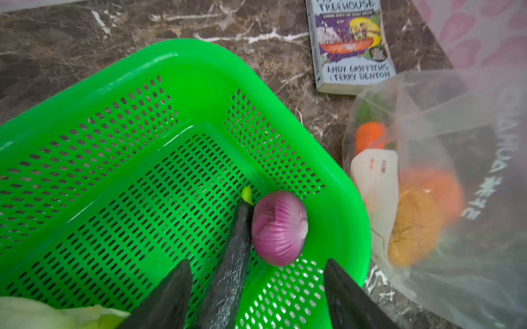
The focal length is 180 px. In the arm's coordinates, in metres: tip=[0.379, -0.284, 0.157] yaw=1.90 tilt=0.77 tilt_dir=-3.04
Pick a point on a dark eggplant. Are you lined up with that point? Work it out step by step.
Dark eggplant: pixel (233, 256)
Where the gripper would land if lowered vertically: (232, 244)
Offset right in the image: about 0.001 m
Offset up in the image: about -0.011 m
Image right, in the arm's axes = (cos(yaw), sin(yaw)) = (cos(1.90), sin(1.90)) = (-0.323, 0.946)
Image up, in the arm's axes = (-sin(yaw), cos(yaw)) = (-0.946, -0.323)
Move = offset right * image right + offset up * image up = 0.001 * (-0.323, 0.946) + (-0.011) * (-0.946, -0.323) = (0.010, 0.004) m
Goal = tip + move = (0.379, -0.284) + (0.010, 0.004) = (0.389, -0.280) m
Length of the move = sqrt(0.010^2 + 0.004^2) = 0.011 m
Lined up (within 0.02 m)? 0.011 < 0.02, so yes
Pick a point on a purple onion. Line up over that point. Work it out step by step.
Purple onion: pixel (279, 227)
Where the gripper would land if lowered vertically: (232, 244)
Offset right in the image: about 0.042 m
Offset up in the image: about 0.016 m
Image right, in the arm's axes = (cos(yaw), sin(yaw)) = (cos(1.90), sin(1.90)) = (-0.323, 0.946)
Image up, in the arm's axes = (-sin(yaw), cos(yaw)) = (-0.946, -0.323)
Move = offset right * image right + offset up * image up = 0.042 * (-0.323, 0.946) + 0.016 * (-0.946, -0.323) = (-0.029, 0.035) m
Goal = tip + move = (0.379, -0.284) + (-0.029, 0.035) = (0.350, -0.249) m
Length of the move = sqrt((-0.029)^2 + 0.035^2) = 0.045 m
Already lined up (within 0.02 m)? 0.045 >= 0.02, so no
